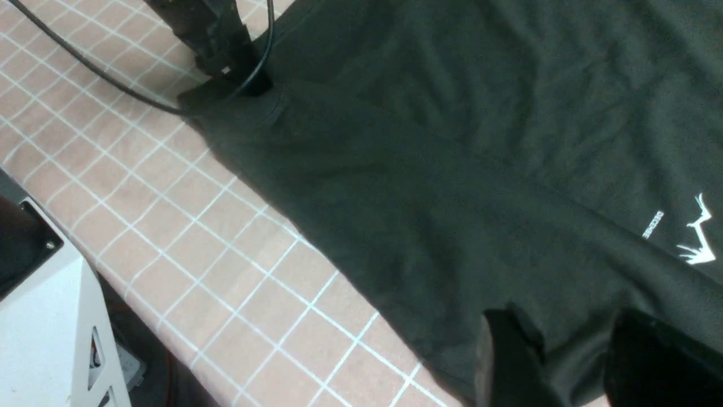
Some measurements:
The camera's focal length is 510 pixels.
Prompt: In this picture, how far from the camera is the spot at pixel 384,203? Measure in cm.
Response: About 43.5 cm

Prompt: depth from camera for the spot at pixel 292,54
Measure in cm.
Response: About 54.0 cm

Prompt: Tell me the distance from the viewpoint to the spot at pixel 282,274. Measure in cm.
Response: About 42.3 cm

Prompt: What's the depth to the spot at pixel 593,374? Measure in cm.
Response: About 34.5 cm

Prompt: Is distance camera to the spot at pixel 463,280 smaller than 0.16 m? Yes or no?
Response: No

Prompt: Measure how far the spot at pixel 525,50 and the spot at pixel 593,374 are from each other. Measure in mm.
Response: About 297 mm

